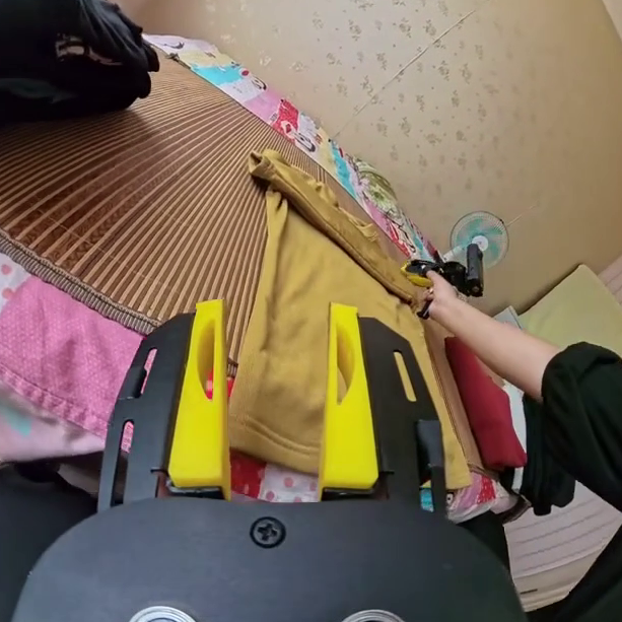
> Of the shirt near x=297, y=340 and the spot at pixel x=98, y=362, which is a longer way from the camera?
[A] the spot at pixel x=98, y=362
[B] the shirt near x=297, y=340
B
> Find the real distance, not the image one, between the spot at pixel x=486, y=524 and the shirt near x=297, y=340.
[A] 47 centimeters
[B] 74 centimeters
B
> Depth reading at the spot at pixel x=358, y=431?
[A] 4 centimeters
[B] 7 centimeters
B
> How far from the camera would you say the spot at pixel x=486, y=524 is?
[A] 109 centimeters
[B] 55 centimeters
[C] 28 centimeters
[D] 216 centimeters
B
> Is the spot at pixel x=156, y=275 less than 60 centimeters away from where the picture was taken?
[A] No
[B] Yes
B
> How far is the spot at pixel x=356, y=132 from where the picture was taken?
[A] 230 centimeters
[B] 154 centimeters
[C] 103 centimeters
B
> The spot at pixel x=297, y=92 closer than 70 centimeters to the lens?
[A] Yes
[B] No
B
